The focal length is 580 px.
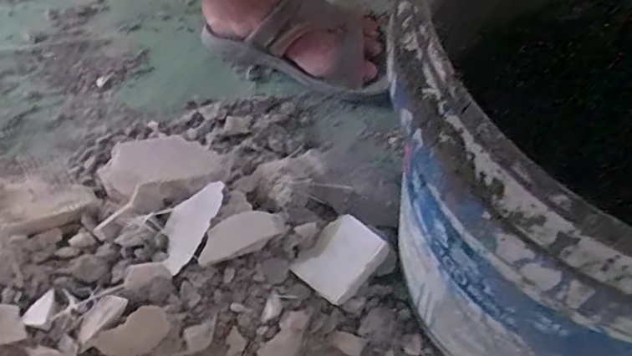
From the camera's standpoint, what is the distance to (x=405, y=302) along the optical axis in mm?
553

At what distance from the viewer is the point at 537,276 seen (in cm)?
25.3

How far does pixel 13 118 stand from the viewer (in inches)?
27.56

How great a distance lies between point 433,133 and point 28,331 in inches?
16.36

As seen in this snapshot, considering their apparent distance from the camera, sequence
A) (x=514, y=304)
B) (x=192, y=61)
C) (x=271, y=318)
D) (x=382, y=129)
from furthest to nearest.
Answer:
(x=192, y=61) > (x=382, y=129) > (x=271, y=318) > (x=514, y=304)

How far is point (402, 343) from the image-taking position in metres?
0.540

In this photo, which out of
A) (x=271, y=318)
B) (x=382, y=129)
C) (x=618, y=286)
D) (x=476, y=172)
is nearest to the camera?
(x=618, y=286)

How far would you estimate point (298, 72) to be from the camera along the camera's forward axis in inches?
27.42

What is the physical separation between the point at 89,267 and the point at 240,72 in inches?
11.98

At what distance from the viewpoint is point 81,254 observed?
0.552 meters

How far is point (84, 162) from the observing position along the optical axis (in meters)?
0.658

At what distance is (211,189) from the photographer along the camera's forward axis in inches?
21.58

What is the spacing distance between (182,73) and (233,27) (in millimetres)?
85

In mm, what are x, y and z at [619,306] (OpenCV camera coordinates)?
(121, 51, 232)

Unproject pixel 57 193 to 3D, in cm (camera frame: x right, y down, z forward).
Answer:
(-26.1, 1.6, 59.0)

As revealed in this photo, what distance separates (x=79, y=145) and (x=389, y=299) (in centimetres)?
39.4

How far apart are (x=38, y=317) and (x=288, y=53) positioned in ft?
1.294

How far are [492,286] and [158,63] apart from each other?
53.8 centimetres

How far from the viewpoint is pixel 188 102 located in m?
0.703

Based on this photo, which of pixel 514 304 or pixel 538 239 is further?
pixel 514 304

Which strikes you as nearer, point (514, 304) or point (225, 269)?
point (514, 304)

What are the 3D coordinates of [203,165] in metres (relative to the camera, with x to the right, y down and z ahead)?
(-0.109, -0.012, 0.565)

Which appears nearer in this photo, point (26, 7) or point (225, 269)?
point (225, 269)
